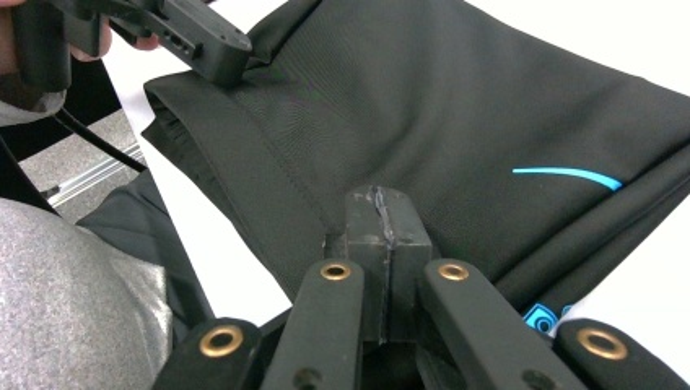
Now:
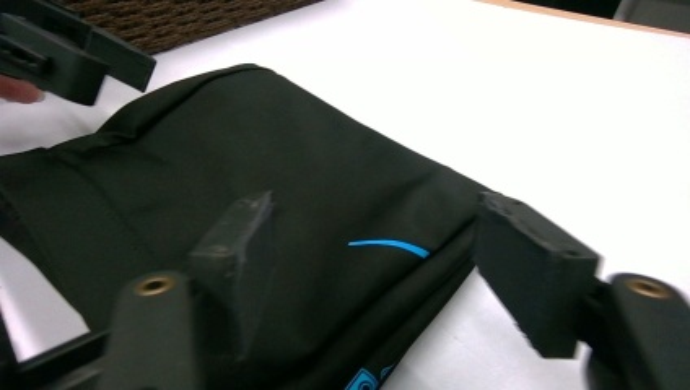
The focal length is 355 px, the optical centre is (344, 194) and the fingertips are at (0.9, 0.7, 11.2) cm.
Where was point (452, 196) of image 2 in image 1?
[651, 115]
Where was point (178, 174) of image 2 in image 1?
[315, 94]
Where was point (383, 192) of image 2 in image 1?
[554, 110]
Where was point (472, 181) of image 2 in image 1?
[681, 95]
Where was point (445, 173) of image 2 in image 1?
[638, 85]
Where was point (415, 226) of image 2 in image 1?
[602, 152]
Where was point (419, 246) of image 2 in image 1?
[607, 175]
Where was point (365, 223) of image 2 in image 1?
[534, 147]
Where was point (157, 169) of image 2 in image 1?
[296, 91]
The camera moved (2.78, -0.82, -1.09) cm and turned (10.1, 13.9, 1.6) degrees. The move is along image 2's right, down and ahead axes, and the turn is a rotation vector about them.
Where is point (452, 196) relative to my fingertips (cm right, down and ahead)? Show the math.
Match in image 1: (651, 115)
Lens distortion: small
With the camera's turn undone = (651, 115) rotated by (-10.1, -13.9, -1.6) degrees = (519, 180)
Parallax in x = 519 - 452 = 67 px
Pixels from centre = 519 - 344 = 175 px
Depth = (focal length × move right - pixels from centre × move ahead) / parallax = (355 × 2.78 - 175 × (-1.09)) / 67 = (986.9 - (-190.75)) / 67 = 1177.65 / 67 = 17.6 cm
Right of the camera = (x - centre x) × depth / focal length = (452 - 344) × 17.6 / 355 = 5.4 cm
Down from the camera = (y - centre y) × depth / focal length = (196 - 194) × 17.6 / 355 = 0.1 cm
Offset = (right, down, depth) - fingertips = (5.4, 0.1, 17.6) - (0.9, 0.7, 11.2) = (4.5, -0.6, 6.4) cm
If I closed now, would that point be between the fingertips? no
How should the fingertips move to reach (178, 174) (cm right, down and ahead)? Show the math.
Match in image 1: (315, 94)
Lens distortion: small
With the camera's turn undone = (315, 94) rotated by (-10.1, -13.9, -1.6) degrees = (225, 158)
Parallax in x = 225 - 178 = 47 px
Pixels from centre = 225 - 344 = -119 px
Depth = (focal length × move right - pixels from centre × move ahead) / parallax = (355 × 2.78 - (-119) × (-1.09)) / 47 = (986.9 - 129.71) / 47 = 857.19 / 47 = 18.2 cm
Right of the camera = (x - centre x) × depth / focal length = (178 - 344) × 18.2 / 355 = -8.5 cm
Down from the camera = (y - centre y) × depth / focal length = (174 - 194) × 18.2 / 355 = -1.0 cm
Offset = (right, down, depth) - fingertips = (-8.5, -1.0, 18.2) - (0.9, 0.7, 11.2) = (-9.4, -1.7, 7.0) cm
If I closed now, would that point be between the fingertips? no
